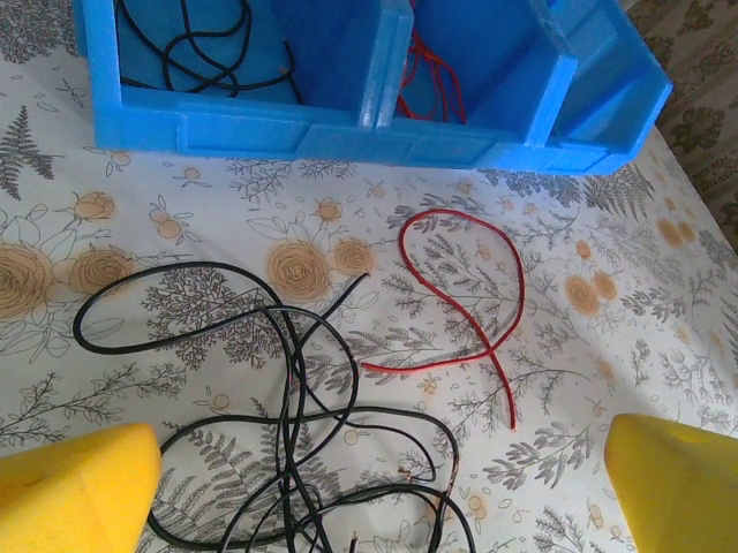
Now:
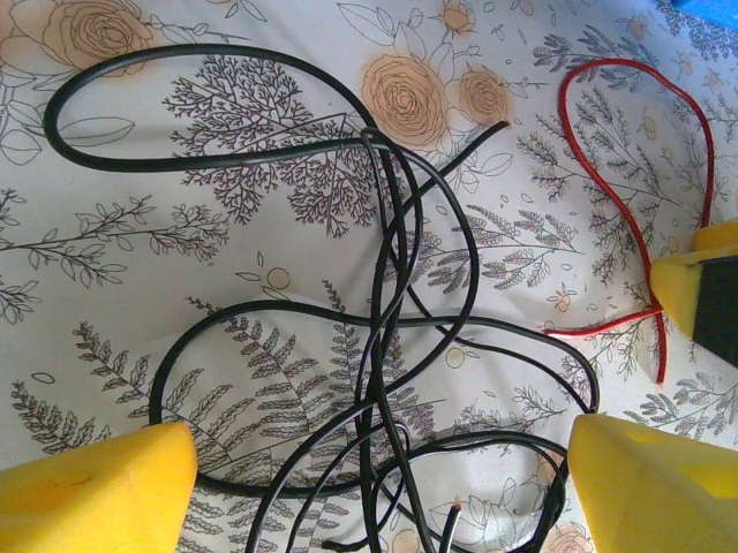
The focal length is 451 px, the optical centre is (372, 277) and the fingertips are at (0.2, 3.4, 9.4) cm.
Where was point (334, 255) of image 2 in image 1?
[257, 380]
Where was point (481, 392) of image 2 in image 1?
[374, 459]
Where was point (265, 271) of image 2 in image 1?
[212, 398]
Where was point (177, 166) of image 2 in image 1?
[151, 342]
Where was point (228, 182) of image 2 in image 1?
[184, 345]
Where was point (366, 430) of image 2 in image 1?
[285, 493]
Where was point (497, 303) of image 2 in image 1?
[380, 395]
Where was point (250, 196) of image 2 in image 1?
[199, 351]
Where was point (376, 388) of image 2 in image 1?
[289, 464]
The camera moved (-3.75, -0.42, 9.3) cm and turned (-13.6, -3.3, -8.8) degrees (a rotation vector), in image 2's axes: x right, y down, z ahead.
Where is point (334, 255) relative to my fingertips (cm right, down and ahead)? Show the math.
In image 1: (257, 380)
Lens distortion: small
With the camera's turn undone = (257, 380) rotated by (13.6, 3.3, 8.8) degrees = (281, 255)
Shift in x = 281 - 334 = -53 px
Pixels from centre = 281 - 372 = -91 px
Depth = (focal length * move right - pixels from centre * move ahead) / shift = (451 * (-3.75) - (-91) * 9.3) / (-53) = (-1691.25 - (-846.3)) / (-53) = -844.95 / (-53) = 15.9 cm
Right of the camera = (x - centre x) * depth / focal length = (334 - 372) * 15.9 / 451 = -1.3 cm
Down from the camera = (y - centre y) * depth / focal length = (255 - 277) * 15.9 / 451 = -0.8 cm
Offset = (right, down, depth) - fingertips = (-1.3, -0.8, 15.9) - (0.2, 3.4, 9.4) = (-1.5, -4.2, 6.5) cm
Between the fingers? no
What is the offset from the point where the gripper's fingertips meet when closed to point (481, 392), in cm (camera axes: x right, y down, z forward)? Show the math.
In image 1: (374, 459)
Lens distortion: small
With the camera's turn undone = (374, 459) rotated by (13.6, 3.3, 8.8) degrees = (381, 344)
Shift in x = 381 - 481 = -100 px
Pixels from centre = 381 - 372 = 9 px
Depth = (focal length * move right - pixels from centre * move ahead) / shift = (451 * (-3.75) - 9 * 9.3) / (-100) = (-1691.25 - 83.7) / (-100) = -1774.95 / (-100) = 17.7 cm
Right of the camera = (x - centre x) * depth / focal length = (481 - 372) * 17.7 / 451 = 4.3 cm
Down from the camera = (y - centre y) * depth / focal length = (392 - 277) * 17.7 / 451 = 4.5 cm
Offset = (right, down, depth) - fingertips = (4.3, 4.5, 17.7) - (0.2, 3.4, 9.4) = (4.1, 1.1, 8.3) cm
Between the fingers? no
